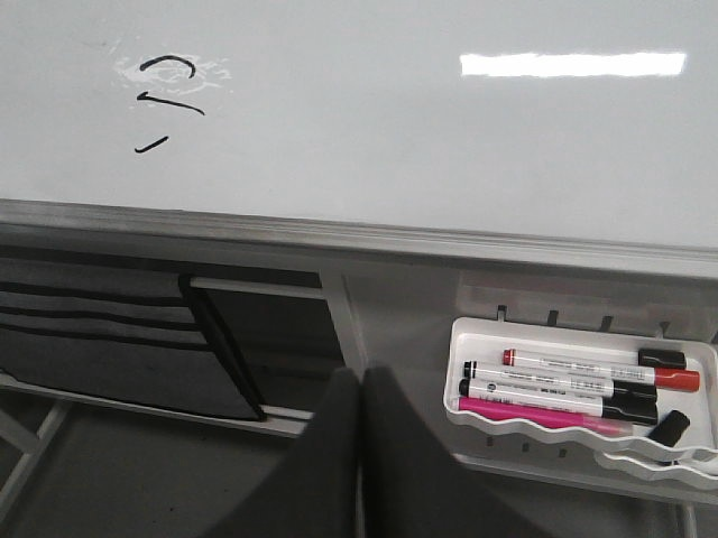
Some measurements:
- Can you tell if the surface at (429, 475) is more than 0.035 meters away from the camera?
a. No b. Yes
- b
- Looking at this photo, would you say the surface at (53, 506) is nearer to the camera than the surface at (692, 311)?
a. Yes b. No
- b
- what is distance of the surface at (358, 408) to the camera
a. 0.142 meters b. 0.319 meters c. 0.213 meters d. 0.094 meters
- d
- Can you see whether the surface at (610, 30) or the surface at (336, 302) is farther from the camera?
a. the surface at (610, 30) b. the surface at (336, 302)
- b
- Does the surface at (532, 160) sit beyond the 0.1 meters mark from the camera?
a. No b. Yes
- b
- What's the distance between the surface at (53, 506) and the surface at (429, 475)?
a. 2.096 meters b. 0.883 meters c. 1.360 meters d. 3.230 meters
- c
